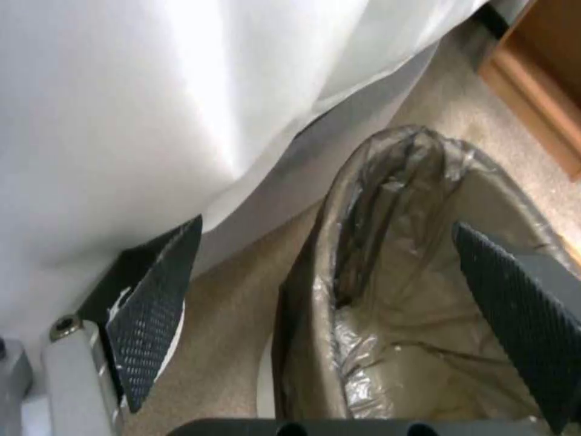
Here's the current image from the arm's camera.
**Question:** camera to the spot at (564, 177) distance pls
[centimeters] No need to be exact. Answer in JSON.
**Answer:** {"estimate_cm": 85}

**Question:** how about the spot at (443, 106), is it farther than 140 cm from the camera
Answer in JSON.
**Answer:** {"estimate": false}

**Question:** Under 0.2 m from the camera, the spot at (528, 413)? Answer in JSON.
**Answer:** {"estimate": false}

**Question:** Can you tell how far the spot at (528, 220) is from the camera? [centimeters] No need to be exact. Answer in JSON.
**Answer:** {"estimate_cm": 24}

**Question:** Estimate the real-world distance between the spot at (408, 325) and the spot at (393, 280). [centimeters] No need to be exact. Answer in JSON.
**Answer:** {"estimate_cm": 5}

